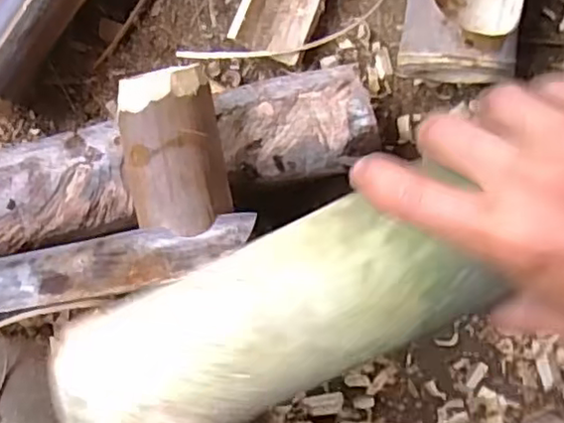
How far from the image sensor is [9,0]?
0.365m

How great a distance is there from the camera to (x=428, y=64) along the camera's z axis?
0.421 metres

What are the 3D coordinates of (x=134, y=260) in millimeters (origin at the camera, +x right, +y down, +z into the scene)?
(-82, 26, 346)

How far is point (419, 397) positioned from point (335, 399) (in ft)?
0.205

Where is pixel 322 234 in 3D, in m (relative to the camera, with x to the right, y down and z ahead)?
(0.015, 0.010, 0.301)

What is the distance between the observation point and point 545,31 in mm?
498

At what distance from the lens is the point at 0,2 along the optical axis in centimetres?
36.5

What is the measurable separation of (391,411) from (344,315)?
254 millimetres

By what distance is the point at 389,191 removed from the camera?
0.284 m

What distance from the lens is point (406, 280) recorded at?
28.6cm

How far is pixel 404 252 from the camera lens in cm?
28.6

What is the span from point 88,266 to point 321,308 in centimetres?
13.2

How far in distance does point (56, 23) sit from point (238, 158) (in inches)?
5.61

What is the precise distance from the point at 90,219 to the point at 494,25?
0.297 meters

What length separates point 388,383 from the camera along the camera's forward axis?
1.665ft

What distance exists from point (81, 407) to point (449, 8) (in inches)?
13.74

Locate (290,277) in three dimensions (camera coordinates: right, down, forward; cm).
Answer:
(0.1, 2.9, 30.1)

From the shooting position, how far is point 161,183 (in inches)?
14.08
